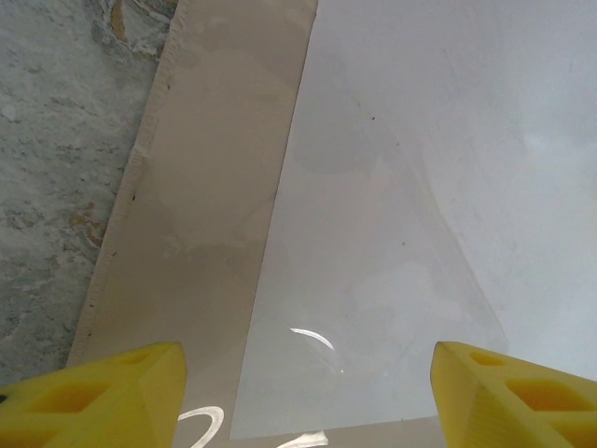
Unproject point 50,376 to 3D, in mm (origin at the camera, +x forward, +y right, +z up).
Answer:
(71, -50, -30)

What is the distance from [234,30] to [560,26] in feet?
0.548

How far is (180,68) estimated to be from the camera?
10.5 cm

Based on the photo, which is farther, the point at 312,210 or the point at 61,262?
the point at 312,210

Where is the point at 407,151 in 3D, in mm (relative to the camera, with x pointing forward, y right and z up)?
(146, 41, 29)

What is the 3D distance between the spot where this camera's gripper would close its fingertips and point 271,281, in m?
0.039

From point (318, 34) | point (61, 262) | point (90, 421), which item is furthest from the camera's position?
point (318, 34)

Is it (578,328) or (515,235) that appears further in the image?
(578,328)

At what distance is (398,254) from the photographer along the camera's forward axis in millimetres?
151

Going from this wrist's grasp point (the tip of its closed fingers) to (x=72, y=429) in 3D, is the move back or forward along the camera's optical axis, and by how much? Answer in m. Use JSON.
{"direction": "back", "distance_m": 0.038}

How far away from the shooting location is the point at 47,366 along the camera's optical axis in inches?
3.92

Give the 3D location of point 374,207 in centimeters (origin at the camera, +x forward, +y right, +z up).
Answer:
(14.2, 2.8, 0.7)

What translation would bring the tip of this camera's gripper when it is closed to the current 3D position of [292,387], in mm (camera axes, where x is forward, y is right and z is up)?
(43, -5, -26)

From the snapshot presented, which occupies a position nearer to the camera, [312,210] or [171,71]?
[171,71]

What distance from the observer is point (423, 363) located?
16.6 cm

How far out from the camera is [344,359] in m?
0.145

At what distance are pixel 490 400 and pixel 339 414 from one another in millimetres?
96

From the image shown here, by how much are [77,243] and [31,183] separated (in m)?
0.019

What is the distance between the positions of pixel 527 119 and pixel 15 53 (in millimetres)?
200

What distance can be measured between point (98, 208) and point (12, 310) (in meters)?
0.034

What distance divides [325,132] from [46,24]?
0.273 feet

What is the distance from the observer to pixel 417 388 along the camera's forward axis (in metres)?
0.166

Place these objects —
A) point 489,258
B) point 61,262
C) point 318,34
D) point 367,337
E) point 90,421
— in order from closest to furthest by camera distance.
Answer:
point 90,421, point 61,262, point 318,34, point 367,337, point 489,258

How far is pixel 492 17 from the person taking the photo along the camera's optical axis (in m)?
0.157

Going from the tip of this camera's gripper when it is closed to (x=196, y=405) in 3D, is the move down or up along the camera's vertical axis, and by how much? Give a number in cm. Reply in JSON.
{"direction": "down", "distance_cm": 2.5}

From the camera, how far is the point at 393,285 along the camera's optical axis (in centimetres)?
15.1

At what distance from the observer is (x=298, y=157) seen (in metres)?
0.125
